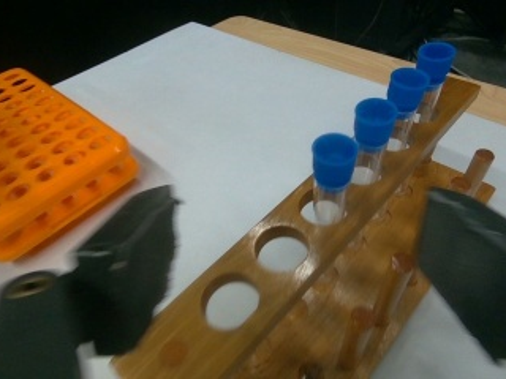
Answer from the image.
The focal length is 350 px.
Prompt: Seen from the reverse side of a transparent slide of this photo, which side of the cap at pixel <410, 81> is the test tube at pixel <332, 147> on: left or right?
Response: right

Prompt: If the image were mirrored left-to-right, which side would the cap at pixel <410, 81> be on relative to the test tube, left or right?
Response: left

